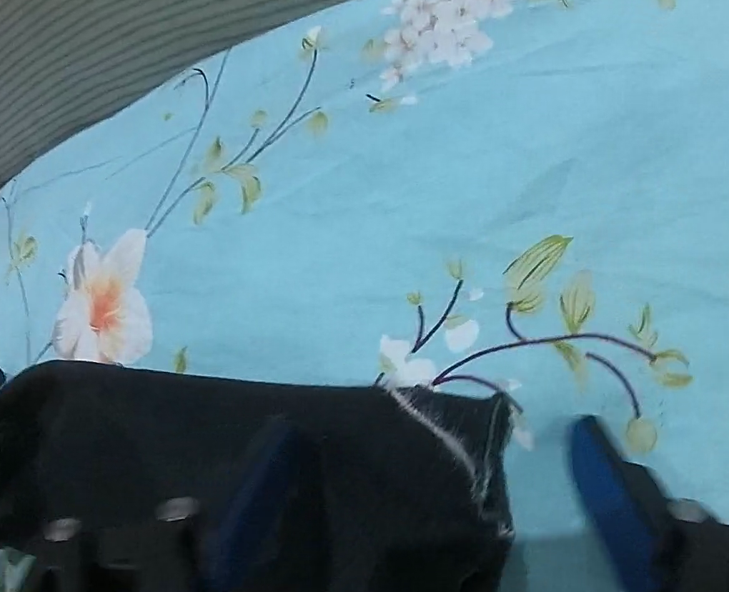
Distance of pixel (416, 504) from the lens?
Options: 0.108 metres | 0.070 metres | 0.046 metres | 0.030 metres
0.108 metres
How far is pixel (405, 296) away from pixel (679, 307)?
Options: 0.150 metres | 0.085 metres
0.085 metres
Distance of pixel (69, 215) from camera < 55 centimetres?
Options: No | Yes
Yes
